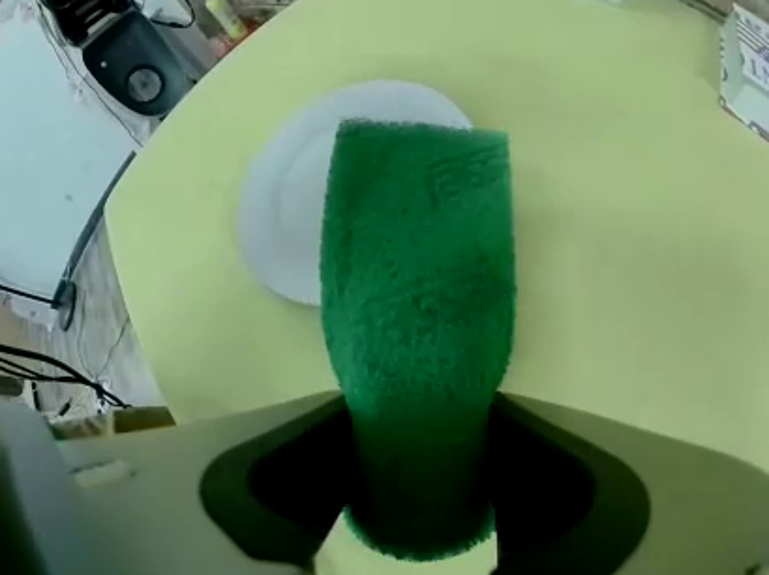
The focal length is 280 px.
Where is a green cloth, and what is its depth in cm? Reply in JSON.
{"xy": [417, 253], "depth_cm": 6.9}
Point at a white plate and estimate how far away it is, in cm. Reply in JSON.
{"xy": [284, 195], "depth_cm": 17.0}
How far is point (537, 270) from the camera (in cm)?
13.4
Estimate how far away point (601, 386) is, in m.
0.113
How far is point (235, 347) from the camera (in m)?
0.150
